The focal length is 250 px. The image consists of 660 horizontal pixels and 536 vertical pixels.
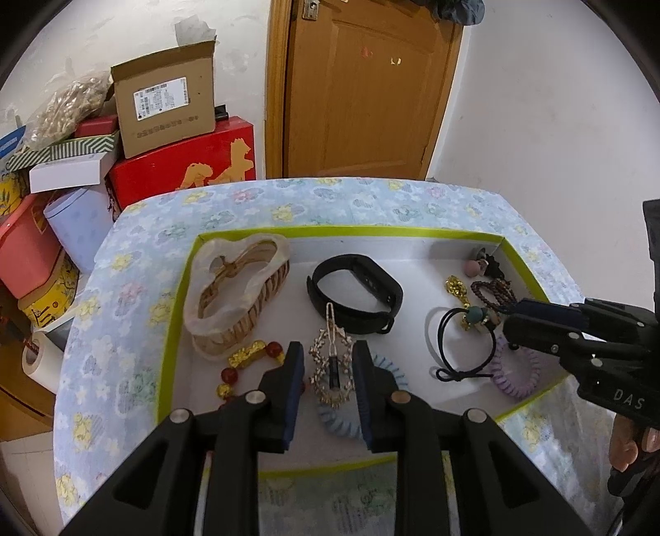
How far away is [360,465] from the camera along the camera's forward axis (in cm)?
8.6

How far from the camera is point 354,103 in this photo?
0.762 m

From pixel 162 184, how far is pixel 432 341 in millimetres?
668

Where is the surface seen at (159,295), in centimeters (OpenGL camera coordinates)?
(-12.9, -1.0, -16.6)

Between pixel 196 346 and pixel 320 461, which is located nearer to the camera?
pixel 320 461

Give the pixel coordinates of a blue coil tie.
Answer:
[342,424]

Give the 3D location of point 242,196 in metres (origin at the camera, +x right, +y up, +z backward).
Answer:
(-0.094, 0.096, -0.260)

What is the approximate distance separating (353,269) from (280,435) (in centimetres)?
13.9

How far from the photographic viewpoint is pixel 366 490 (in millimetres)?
98

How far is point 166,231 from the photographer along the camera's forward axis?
0.705 feet

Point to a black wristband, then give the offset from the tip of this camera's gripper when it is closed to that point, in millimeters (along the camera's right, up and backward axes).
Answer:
(354, 297), offset (20, 24, -50)

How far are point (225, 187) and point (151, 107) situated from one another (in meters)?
0.412

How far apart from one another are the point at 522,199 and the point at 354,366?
1252 millimetres

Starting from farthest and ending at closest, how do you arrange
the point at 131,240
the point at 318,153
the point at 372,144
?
the point at 372,144
the point at 318,153
the point at 131,240

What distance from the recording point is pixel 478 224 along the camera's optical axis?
0.905 ft

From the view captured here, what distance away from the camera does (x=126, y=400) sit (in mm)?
110

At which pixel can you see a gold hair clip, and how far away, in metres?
(332,366), 0.125 metres

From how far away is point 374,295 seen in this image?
7.20 inches

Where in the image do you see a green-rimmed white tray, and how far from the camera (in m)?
[351,230], 0.187 m

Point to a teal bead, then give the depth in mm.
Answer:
[474, 315], 161 mm

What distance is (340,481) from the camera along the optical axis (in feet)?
0.334

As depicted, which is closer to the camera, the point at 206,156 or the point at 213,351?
the point at 213,351
